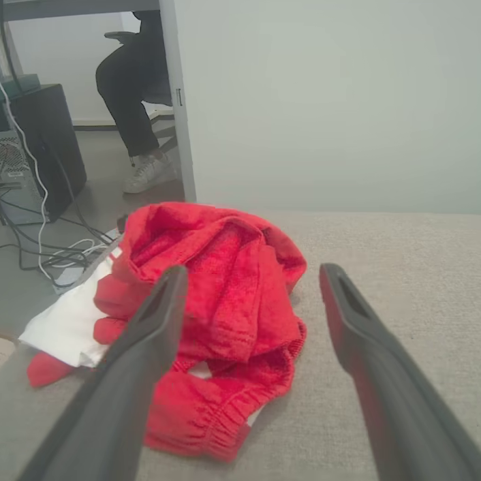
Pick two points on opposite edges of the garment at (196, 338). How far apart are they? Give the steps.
Actual size ≈ 15.9 cm
Edges: (179, 454), (216, 207)
Size in the image = √((216 − 179)² + (454 − 207)²) = 250 px
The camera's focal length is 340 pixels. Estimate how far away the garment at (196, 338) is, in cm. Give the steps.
Depth = focal length × actual size / size in the image = 340 × 15.9 / 250 = 21.6 cm
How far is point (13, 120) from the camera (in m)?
1.044
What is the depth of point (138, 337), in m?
0.077
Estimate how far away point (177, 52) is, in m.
0.669
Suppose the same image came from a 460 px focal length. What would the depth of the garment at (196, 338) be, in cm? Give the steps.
Depth = focal length × actual size / size in the image = 460 × 15.9 / 250 = 29.3 cm
